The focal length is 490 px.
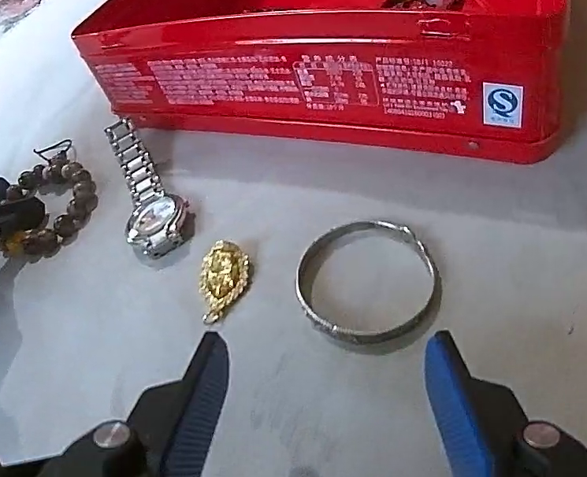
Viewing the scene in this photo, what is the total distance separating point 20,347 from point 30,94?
264 millimetres

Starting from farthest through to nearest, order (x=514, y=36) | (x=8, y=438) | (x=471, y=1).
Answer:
(x=471, y=1) → (x=8, y=438) → (x=514, y=36)

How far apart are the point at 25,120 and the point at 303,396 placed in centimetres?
32.1

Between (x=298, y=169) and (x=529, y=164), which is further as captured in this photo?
(x=298, y=169)

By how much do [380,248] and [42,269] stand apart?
16.8 centimetres

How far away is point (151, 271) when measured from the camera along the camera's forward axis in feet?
0.664

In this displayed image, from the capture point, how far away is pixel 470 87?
164 mm

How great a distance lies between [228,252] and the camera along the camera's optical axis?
0.614 feet

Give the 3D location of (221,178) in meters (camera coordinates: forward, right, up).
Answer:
(0.225, -0.034, 0.028)

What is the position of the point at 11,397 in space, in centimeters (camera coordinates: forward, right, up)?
(18.2, -12.7, -7.1)

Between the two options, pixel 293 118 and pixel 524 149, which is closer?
pixel 524 149

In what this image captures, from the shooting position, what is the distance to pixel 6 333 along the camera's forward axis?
20.6cm

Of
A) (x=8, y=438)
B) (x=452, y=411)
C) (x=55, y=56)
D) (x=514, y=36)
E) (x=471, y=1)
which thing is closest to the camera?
(x=452, y=411)

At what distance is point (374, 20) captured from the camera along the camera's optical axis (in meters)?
0.157

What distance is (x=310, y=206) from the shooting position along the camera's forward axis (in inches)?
7.81

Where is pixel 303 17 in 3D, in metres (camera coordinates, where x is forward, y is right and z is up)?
(0.169, 0.003, 0.083)

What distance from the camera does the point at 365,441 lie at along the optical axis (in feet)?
0.447

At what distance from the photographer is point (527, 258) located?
0.512 ft

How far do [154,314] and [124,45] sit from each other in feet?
0.438

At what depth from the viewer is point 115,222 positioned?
229 mm

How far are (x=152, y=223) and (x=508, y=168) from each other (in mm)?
154

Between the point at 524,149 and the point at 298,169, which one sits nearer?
the point at 524,149

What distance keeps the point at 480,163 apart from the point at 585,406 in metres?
0.107
